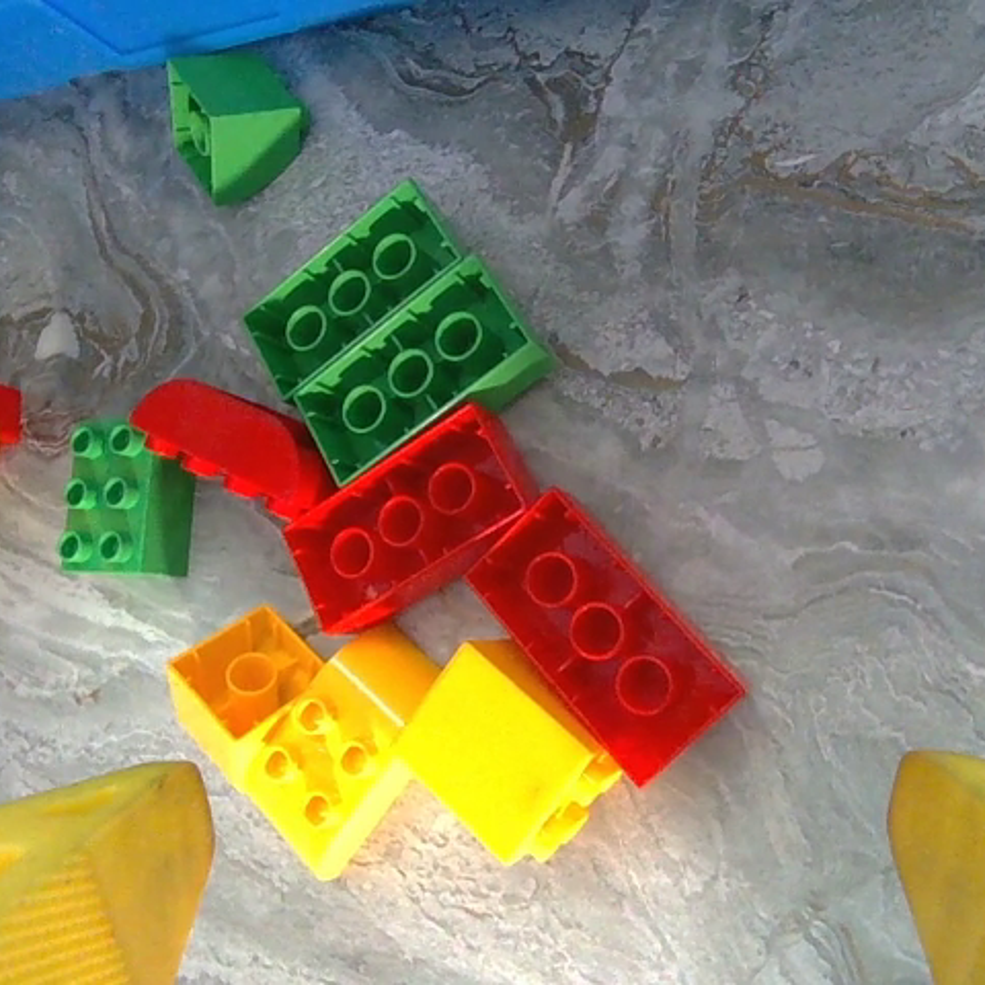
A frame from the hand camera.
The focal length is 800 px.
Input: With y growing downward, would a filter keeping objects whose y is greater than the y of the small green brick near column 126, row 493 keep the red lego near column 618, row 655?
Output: Yes
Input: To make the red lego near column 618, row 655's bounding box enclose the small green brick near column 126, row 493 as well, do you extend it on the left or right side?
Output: Left
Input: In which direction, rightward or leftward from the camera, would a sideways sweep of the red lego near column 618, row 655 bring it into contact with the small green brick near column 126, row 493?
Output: Leftward
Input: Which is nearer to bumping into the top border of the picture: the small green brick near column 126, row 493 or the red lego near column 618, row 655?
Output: The small green brick
